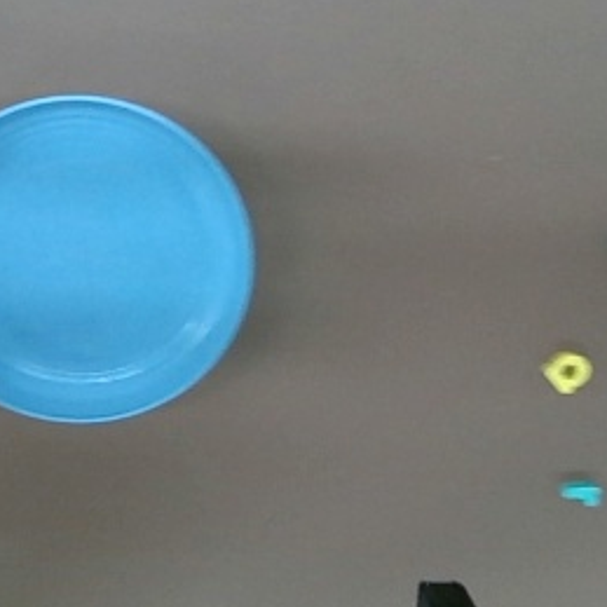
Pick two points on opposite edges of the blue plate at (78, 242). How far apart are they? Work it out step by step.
Physical size ≈ 19.5 cm
Edge pixels: (77, 97), (77, 420)
Size in pixels = 420 - 97 = 323 px
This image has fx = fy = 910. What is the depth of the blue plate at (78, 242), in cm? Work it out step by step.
Distance = focal length · physical size / size in pixels = 910 · 19.5 / 323 = 54.9 cm
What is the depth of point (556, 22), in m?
0.532
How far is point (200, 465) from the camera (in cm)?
59.8
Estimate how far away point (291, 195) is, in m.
0.548
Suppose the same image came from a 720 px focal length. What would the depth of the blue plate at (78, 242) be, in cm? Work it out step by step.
Distance = focal length · physical size / size in pixels = 720 · 19.5 / 323 = 43.5 cm
